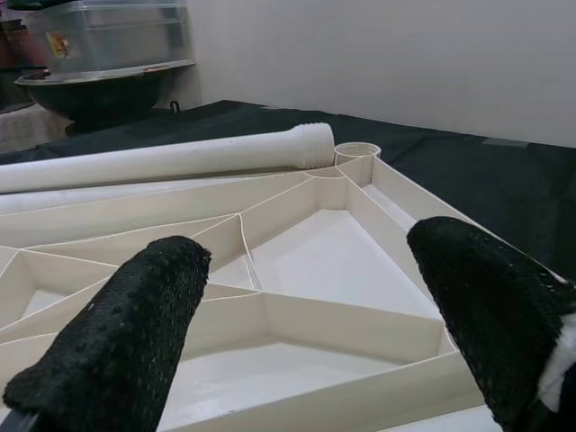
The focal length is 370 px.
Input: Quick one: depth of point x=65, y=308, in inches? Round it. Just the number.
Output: 8
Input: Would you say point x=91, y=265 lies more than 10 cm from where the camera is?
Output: yep
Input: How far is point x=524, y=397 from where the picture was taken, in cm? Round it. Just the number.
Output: 6
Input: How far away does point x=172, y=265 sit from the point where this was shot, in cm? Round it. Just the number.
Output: 8
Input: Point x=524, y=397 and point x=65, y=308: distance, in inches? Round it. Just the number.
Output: 8
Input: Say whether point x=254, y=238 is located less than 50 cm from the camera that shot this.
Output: yep
